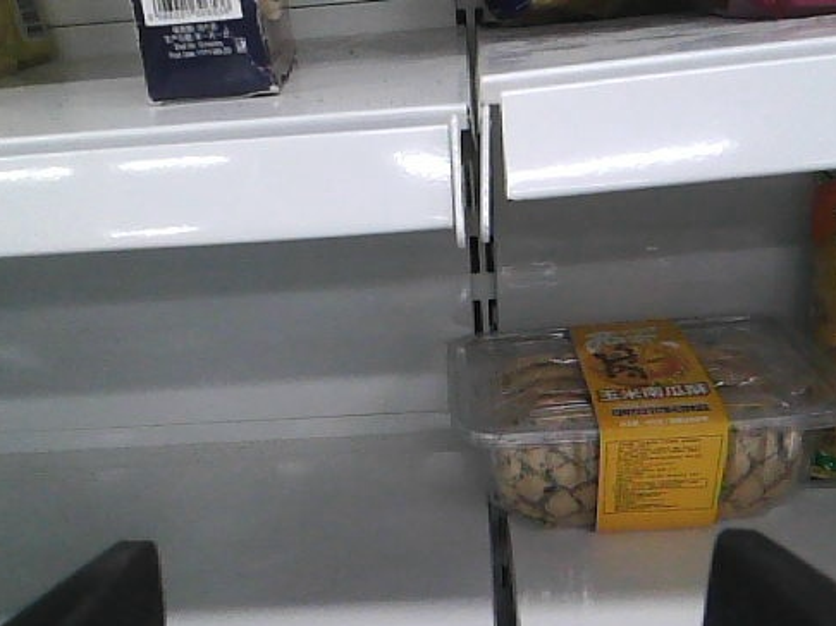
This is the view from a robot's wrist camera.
left or right from the jaws to the yellow label at pixel column 649, row 422	right
end effector approach distance the yellow label at pixel column 649, row 422 (m)	0.345
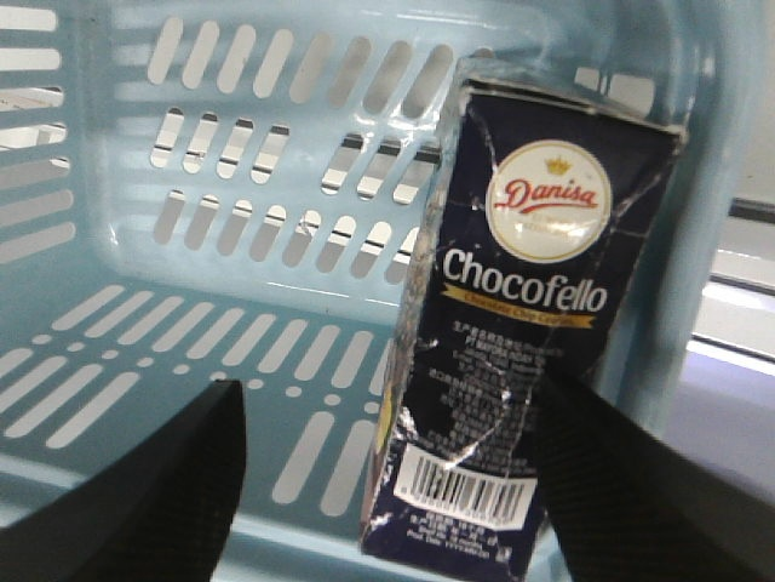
left or right from the jaws to the basket at pixel column 244, row 182	left
end effector approach distance the basket at pixel column 244, row 182 (m)	0.186
